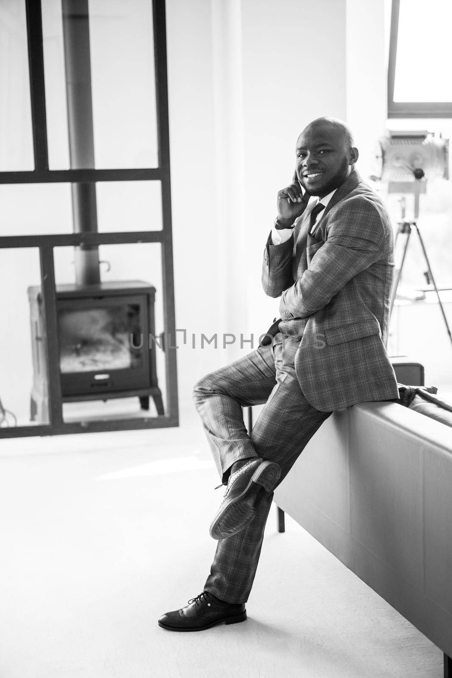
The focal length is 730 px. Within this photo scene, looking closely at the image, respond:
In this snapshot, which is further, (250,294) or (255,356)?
(250,294)

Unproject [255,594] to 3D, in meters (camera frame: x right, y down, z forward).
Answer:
(0.09, 0.76, 2.17)

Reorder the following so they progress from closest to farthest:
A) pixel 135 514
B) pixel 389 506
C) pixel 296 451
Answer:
1. pixel 389 506
2. pixel 296 451
3. pixel 135 514

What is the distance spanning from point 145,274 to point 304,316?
1964 mm

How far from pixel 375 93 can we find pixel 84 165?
5.57 ft

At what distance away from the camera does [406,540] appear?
5.41ft

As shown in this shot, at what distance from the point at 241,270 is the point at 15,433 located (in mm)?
1483

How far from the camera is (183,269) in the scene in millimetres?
4457

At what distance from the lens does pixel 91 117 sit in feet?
12.2

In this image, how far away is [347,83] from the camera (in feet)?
13.4

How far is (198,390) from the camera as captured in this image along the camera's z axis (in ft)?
7.41

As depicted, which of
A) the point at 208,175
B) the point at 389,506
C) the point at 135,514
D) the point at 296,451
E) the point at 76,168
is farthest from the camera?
the point at 208,175

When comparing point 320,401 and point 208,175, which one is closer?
point 320,401

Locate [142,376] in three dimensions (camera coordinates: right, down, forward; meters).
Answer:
(-0.45, 0.20, 3.94)

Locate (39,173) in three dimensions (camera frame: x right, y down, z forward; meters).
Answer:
(-0.93, -0.82, 3.64)

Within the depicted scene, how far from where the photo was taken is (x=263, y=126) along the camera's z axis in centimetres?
383

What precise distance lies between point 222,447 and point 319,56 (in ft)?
8.37

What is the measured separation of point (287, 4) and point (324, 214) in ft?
7.12

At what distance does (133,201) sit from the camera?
12.4 ft

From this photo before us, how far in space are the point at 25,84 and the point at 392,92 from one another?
2.34 meters

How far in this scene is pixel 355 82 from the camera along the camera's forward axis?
4.10 meters

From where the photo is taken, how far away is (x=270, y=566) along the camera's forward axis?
236 cm

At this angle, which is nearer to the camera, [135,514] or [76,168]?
[135,514]
